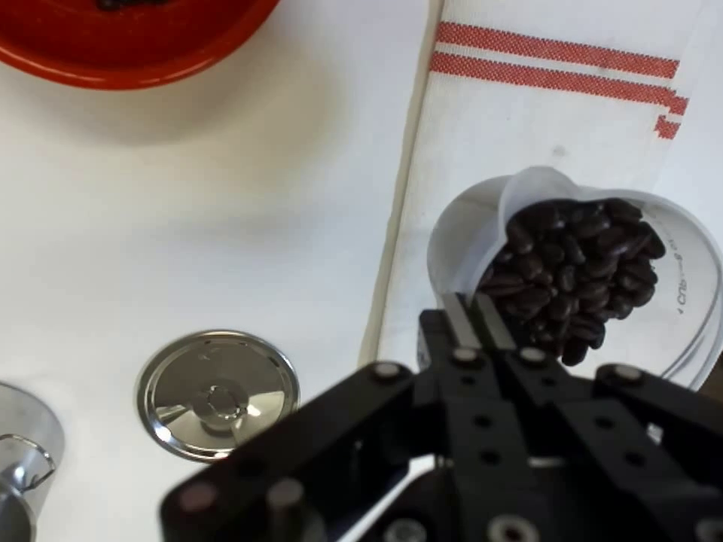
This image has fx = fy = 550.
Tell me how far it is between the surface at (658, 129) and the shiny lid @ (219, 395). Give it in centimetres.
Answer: Around 30.7cm
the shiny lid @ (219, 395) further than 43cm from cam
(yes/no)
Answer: No
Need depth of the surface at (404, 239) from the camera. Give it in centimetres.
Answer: Around 32.1cm
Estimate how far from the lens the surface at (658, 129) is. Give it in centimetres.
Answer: Around 32.8cm
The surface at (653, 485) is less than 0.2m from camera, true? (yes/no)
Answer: Yes
